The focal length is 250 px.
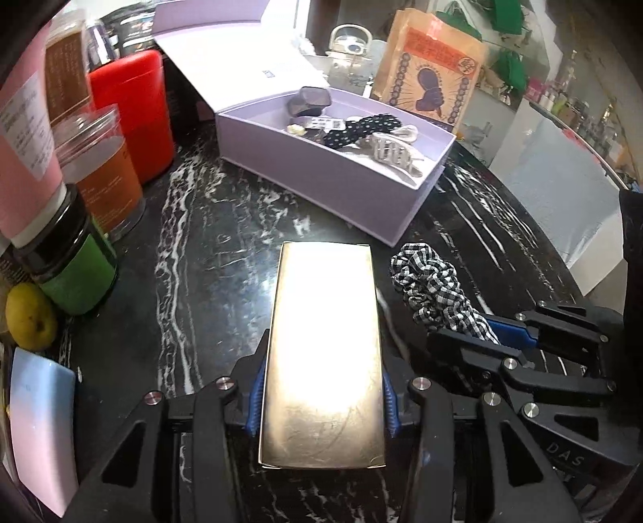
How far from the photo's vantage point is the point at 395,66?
0.266 meters

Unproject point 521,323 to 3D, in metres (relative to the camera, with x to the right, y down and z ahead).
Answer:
(0.112, 0.028, 0.101)

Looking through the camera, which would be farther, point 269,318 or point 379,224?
point 379,224

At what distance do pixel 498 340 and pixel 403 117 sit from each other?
1.099 feet

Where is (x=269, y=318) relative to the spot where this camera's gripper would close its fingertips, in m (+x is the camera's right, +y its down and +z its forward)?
(-0.032, -0.006, 0.023)

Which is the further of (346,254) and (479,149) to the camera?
(479,149)

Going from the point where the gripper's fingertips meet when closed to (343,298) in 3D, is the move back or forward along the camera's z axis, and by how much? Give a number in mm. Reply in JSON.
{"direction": "back", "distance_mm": 27}

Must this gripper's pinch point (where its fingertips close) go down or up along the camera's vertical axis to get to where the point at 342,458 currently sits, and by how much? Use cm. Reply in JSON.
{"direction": "down", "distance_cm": 3.1}

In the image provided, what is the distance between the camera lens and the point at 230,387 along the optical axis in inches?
2.95

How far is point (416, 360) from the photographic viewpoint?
147 mm

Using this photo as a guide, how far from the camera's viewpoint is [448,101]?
0.991 ft

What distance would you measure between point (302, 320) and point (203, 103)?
41.1 cm

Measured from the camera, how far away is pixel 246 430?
6.3 centimetres

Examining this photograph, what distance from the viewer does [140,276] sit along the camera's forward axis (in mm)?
155

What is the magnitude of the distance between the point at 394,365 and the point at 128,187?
0.784 feet

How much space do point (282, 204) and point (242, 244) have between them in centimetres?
5.8

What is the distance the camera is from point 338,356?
9.0cm

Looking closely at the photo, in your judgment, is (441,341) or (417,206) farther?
(417,206)

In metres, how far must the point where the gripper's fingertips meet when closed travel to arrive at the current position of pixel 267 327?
0.038

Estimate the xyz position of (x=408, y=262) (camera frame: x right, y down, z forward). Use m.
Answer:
(0.050, -0.006, 0.135)

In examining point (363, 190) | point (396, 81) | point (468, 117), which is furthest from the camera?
point (468, 117)

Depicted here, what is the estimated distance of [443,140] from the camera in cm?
28.9

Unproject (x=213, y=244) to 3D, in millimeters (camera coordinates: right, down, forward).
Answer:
(-85, -22, 181)

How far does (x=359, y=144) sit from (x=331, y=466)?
343 millimetres

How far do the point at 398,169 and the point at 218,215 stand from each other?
206 millimetres

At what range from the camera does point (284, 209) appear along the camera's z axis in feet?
0.700

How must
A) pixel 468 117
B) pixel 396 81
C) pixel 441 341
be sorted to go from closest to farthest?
pixel 441 341 < pixel 396 81 < pixel 468 117
